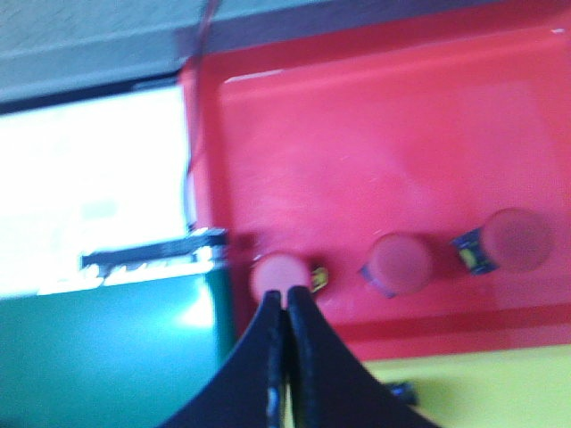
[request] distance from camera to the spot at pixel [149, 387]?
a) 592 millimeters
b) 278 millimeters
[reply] b
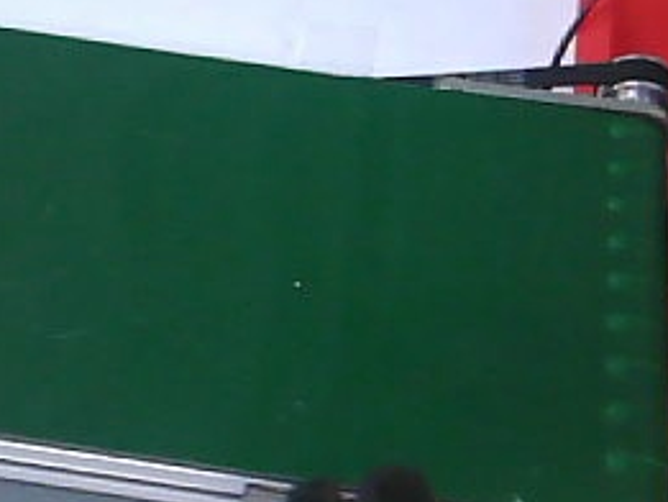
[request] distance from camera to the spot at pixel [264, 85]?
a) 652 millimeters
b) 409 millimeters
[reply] b
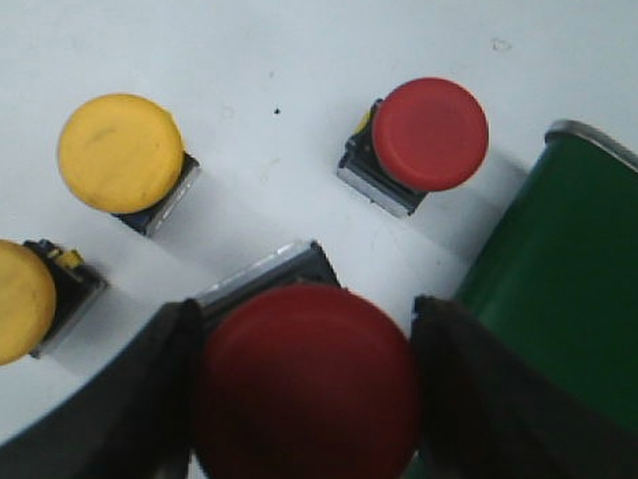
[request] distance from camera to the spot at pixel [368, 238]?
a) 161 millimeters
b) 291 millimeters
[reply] b
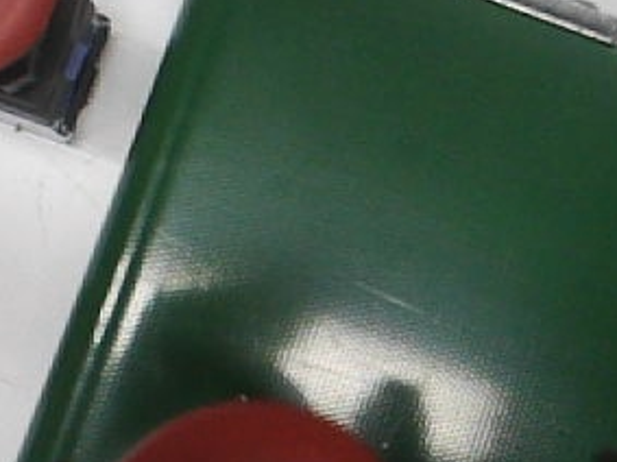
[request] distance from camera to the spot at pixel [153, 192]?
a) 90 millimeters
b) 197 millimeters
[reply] b
